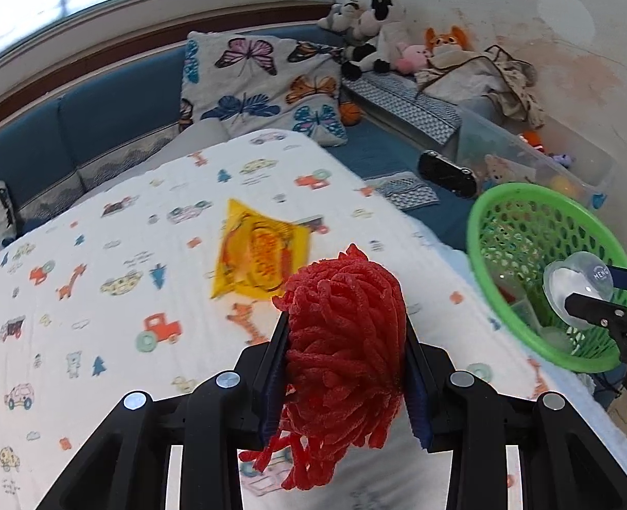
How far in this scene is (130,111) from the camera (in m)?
0.89

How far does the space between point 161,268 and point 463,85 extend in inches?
38.07

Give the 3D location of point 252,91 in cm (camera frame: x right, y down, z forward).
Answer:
(-21.3, -53.9, 94.4)

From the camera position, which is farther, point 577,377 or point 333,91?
point 333,91

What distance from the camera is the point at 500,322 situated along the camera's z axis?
0.24m

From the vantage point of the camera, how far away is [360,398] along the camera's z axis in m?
0.09

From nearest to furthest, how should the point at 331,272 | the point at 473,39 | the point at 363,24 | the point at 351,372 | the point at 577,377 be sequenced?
1. the point at 351,372
2. the point at 331,272
3. the point at 577,377
4. the point at 473,39
5. the point at 363,24

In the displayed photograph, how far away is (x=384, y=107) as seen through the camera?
3.381 feet

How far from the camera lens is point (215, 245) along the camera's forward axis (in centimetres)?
31.3

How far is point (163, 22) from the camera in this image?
3.890 ft

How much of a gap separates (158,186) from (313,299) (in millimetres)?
367

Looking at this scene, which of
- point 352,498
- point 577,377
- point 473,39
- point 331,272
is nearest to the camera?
point 331,272

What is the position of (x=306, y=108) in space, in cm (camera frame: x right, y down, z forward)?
(-3.2, -49.5, 99.7)

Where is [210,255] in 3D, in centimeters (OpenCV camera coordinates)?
(-10.3, 0.1, 30.5)

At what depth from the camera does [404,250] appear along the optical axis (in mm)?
302

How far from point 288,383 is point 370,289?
41 millimetres

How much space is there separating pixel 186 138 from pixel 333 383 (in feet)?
3.18

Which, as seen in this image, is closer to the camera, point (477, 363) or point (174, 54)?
point (477, 363)

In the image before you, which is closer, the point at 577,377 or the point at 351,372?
the point at 351,372

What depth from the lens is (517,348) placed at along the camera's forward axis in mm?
222

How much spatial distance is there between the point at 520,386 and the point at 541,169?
0.60 metres

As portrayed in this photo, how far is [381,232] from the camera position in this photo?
0.32 m

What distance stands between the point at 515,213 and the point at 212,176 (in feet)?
1.38
